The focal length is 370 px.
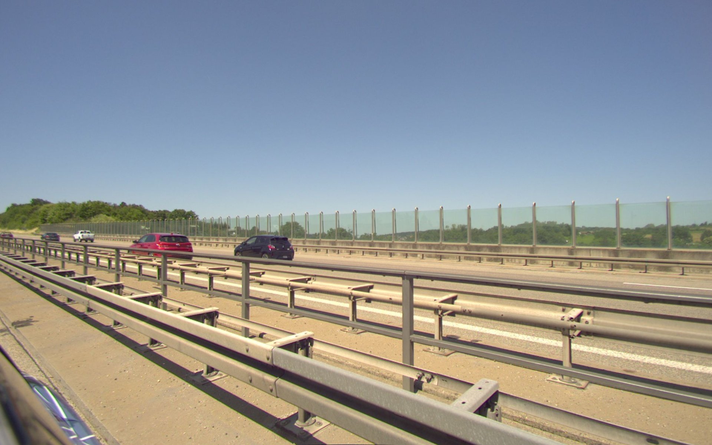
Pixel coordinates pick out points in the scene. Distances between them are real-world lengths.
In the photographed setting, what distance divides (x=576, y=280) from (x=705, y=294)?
4.24m

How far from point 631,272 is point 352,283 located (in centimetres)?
1441

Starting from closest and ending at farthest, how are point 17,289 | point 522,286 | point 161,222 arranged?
point 17,289 < point 522,286 < point 161,222

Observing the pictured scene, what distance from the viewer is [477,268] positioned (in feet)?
69.2

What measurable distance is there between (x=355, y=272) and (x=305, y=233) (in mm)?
18846

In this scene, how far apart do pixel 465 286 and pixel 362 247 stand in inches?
716

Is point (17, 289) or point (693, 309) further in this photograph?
point (17, 289)

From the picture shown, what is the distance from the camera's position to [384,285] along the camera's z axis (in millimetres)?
11470

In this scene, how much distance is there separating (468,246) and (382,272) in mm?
9506

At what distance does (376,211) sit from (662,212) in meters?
17.5

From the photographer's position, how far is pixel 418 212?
87.8 ft

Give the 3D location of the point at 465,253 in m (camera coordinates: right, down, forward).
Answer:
(7.12, 1.95, 22.93)

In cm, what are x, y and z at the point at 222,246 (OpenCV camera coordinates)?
(-531, 102, 1532)

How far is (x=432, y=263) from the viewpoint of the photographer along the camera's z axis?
23797mm

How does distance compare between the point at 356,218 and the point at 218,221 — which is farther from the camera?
the point at 218,221

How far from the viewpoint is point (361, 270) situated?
56.4 ft

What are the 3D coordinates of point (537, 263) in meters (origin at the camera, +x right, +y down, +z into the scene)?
(10.72, 2.36, 21.22)

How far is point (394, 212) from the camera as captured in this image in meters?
28.0

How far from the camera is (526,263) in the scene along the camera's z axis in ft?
71.0

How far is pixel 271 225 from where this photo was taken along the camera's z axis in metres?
38.7

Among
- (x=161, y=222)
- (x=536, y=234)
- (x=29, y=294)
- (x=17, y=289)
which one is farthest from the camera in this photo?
(x=161, y=222)

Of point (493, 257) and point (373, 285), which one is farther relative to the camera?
point (493, 257)

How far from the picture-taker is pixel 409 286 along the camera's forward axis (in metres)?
11.4
